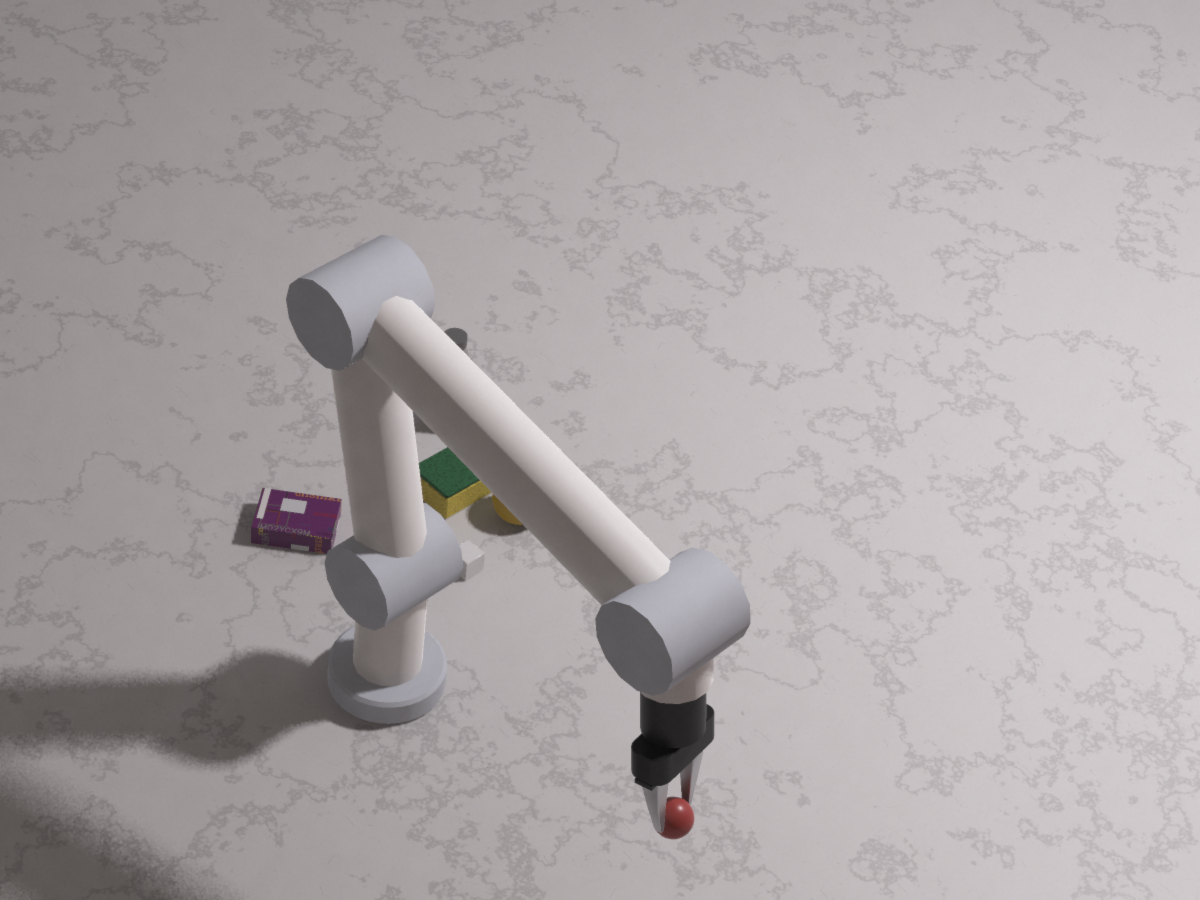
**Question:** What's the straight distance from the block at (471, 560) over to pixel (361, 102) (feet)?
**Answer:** 3.1

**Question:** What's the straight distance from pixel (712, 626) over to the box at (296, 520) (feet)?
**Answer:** 2.5

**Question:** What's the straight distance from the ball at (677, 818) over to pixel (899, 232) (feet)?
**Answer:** 4.2

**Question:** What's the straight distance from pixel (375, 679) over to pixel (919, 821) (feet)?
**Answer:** 2.0

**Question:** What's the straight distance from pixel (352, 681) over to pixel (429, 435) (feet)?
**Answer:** 1.5

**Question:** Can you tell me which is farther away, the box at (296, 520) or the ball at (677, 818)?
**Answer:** box

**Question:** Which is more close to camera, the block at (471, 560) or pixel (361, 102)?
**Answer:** block at (471, 560)

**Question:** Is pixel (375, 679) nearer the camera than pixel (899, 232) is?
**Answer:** yes

